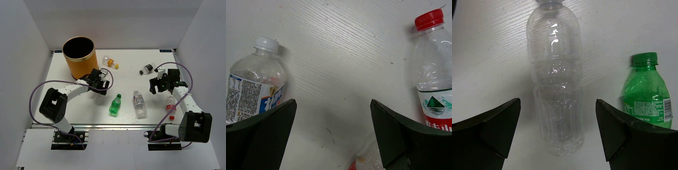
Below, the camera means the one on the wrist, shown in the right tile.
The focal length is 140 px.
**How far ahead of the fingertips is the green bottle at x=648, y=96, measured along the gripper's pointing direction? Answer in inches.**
1.0 in or so.

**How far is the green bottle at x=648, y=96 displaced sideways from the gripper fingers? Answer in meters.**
For the green bottle at x=648, y=96: 0.120 m right.

